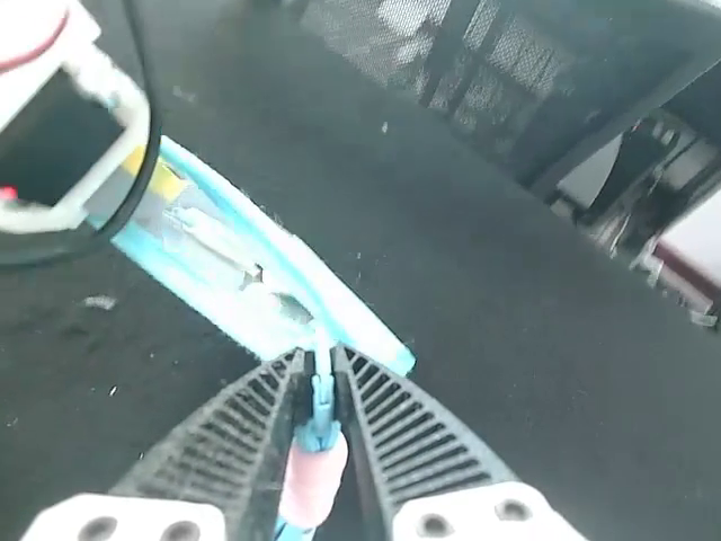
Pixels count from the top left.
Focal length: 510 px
What's the camera depth reading for the pouch at 242,281?

approx. 6.6 inches

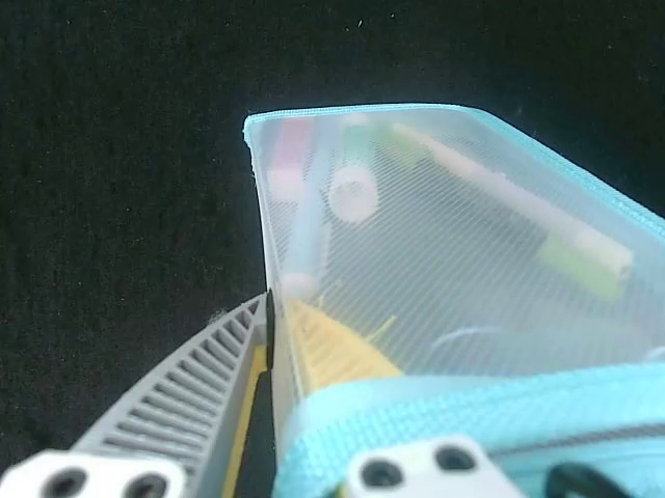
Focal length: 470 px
What's the camera depth reading for pixel 426,30?

approx. 9.1 inches

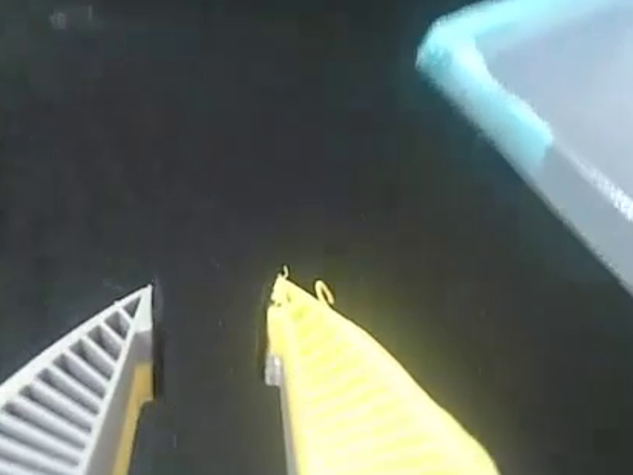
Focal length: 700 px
What's the camera depth reading for the translucent blue-edged zip pouch at 618,101?

approx. 11.6 inches

